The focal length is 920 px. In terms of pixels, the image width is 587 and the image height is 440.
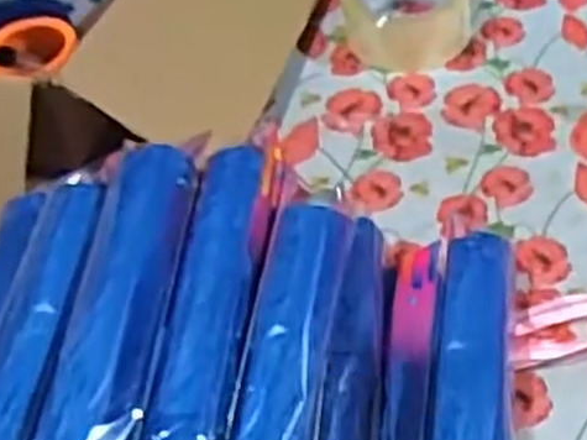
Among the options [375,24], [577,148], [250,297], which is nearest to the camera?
[250,297]

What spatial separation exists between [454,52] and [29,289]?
15.32 inches

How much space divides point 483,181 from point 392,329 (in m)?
0.171

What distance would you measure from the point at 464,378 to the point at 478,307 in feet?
0.164

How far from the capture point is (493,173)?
0.677 meters

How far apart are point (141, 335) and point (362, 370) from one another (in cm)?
12.5

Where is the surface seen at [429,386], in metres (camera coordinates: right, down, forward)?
(0.081, 0.098, 0.540)

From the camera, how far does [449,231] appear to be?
0.622 meters

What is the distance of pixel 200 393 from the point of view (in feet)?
1.618

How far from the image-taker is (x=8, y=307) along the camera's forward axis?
54.7cm

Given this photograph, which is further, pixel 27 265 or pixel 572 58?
pixel 572 58

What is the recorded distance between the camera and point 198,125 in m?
0.694

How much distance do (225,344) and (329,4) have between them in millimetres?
415

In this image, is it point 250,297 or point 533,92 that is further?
point 533,92

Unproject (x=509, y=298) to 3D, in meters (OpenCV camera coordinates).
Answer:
(0.141, 0.051, 0.585)

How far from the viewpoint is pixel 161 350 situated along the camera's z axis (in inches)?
19.73

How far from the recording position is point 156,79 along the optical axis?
686 mm

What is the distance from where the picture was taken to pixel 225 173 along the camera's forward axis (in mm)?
564

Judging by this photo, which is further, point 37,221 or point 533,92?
point 533,92

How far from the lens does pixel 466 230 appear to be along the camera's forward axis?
619 mm

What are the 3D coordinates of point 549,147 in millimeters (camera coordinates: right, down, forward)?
(195, -55, 682)

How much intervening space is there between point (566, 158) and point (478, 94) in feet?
0.317

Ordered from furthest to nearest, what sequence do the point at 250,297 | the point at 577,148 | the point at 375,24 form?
the point at 375,24 > the point at 577,148 > the point at 250,297
